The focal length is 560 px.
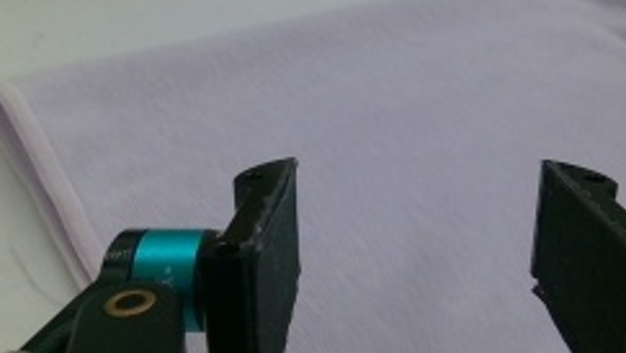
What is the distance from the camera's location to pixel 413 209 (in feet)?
0.677

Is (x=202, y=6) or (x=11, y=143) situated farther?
(x=202, y=6)

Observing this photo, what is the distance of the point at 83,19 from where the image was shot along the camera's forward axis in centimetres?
25.4

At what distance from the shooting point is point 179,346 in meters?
0.061

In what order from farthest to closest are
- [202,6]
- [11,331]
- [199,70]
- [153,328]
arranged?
[202,6], [199,70], [11,331], [153,328]

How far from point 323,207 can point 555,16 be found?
22.9cm

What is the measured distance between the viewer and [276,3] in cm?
29.1

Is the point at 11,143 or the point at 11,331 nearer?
the point at 11,331

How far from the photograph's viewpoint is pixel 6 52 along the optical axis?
23.1 centimetres

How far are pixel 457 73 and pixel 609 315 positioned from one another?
0.700 feet

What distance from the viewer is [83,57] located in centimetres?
23.7

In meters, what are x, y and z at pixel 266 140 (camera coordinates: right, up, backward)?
(-0.017, 0.014, -0.219)

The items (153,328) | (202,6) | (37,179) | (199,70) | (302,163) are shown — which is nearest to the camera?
(153,328)

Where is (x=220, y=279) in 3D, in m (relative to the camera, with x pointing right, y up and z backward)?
(-0.012, -0.013, -0.073)

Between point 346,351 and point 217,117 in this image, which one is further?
point 217,117

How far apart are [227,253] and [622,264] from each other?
5.3cm

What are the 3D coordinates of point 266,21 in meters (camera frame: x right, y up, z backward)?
(-0.022, 0.076, -0.277)

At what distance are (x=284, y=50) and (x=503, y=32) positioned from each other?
133mm

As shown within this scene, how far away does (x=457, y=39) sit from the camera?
296mm

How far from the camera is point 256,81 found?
243 mm

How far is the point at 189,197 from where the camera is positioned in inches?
7.68

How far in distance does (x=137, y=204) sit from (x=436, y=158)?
0.382 feet

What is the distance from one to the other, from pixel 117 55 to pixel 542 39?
229 millimetres
